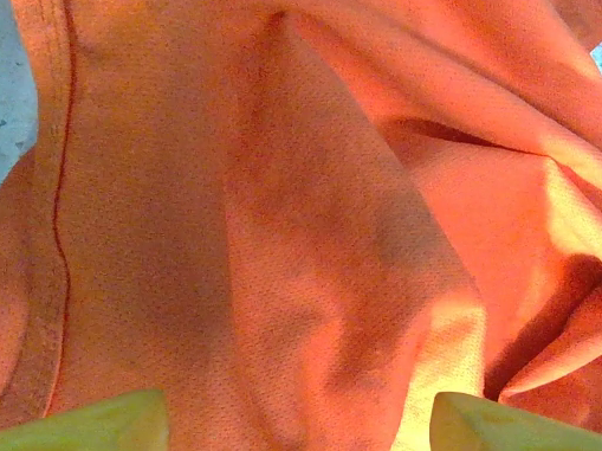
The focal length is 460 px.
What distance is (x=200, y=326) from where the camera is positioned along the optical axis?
0.136m

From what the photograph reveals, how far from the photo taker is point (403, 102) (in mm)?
181

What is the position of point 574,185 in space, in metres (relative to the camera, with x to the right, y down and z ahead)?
(0.115, -0.017, 0.195)

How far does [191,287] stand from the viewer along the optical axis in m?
0.138

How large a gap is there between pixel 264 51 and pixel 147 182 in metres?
0.060

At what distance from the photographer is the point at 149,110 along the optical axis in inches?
5.39

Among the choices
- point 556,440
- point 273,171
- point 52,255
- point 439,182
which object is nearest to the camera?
point 556,440

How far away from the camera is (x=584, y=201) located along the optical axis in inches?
7.69

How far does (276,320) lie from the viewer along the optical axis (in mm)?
146

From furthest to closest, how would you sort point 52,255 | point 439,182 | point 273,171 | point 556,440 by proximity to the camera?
1. point 439,182
2. point 273,171
3. point 52,255
4. point 556,440

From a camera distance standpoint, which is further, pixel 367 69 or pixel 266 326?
pixel 367 69

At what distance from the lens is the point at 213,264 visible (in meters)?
0.142

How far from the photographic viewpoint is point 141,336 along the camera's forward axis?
132mm

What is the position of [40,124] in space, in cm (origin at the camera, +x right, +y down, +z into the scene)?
(-7.4, -2.8, 12.9)

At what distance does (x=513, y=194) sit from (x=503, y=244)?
23 millimetres

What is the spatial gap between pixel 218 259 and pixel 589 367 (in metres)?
0.207

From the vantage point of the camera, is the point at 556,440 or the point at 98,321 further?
the point at 98,321

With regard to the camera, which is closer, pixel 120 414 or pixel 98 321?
pixel 120 414

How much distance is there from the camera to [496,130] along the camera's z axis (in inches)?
7.25

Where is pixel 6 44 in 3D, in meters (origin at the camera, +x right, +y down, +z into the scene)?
(-0.083, -0.051, 0.129)

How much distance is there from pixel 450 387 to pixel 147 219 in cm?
11.9

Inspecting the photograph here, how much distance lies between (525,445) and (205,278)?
9.7 cm
